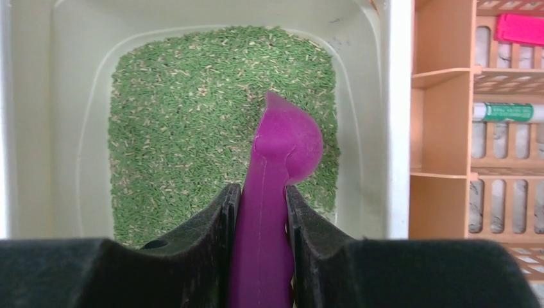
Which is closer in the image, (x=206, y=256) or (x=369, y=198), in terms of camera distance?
(x=206, y=256)

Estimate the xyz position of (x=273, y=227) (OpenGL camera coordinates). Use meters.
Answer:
(0.000, -0.030, -0.115)

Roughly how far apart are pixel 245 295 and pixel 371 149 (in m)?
0.171

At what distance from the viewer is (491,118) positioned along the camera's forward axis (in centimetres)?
27.3

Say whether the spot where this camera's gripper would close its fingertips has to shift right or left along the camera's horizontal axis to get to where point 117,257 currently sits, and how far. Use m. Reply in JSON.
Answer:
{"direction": "left", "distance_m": 0.016}

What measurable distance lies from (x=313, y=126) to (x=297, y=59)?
4.62 inches

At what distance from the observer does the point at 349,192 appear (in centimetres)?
27.8

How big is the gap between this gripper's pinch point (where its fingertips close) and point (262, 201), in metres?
0.022

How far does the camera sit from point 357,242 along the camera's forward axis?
3.4 cm

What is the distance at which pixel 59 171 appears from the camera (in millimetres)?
220

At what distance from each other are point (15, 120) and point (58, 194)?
0.274 ft

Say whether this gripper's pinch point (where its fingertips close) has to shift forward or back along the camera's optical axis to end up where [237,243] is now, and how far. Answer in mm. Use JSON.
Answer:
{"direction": "back", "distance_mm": 40}

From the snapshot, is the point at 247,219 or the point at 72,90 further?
the point at 72,90

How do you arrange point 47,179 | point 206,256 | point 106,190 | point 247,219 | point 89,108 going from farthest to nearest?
point 106,190 → point 89,108 → point 47,179 → point 247,219 → point 206,256

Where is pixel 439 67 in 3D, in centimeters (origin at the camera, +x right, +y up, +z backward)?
(14.4, 7.6, -23.9)

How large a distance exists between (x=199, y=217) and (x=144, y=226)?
221mm

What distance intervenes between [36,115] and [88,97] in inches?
3.16

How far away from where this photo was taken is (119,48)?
0.887ft

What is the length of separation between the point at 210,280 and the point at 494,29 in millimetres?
365

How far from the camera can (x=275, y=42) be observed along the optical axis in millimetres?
276

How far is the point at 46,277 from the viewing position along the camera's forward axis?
31mm

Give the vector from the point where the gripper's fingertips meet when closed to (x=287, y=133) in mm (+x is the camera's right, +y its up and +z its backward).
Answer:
(14, 33, -31)

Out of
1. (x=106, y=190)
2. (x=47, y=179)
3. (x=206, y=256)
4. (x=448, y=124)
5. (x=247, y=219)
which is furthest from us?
(x=106, y=190)

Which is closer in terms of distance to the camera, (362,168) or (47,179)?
(47,179)

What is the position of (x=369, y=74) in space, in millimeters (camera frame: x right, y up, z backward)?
(75, 64, -217)

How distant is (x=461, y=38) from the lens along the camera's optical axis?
0.214m

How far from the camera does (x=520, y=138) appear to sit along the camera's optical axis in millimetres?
293
